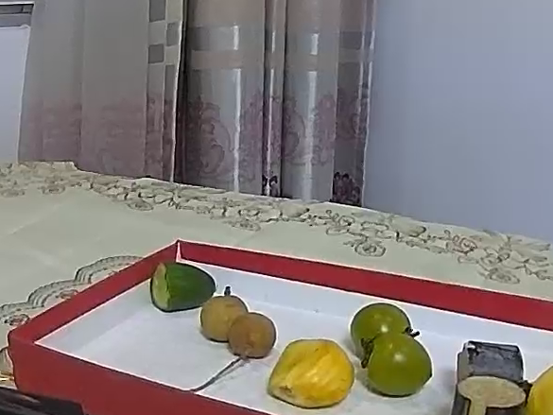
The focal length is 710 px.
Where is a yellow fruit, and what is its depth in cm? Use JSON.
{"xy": [312, 374], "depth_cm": 35.8}
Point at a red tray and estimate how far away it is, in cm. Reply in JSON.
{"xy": [165, 361], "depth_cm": 40.5}
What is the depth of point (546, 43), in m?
1.162
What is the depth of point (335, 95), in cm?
131.5
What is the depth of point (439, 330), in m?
0.454
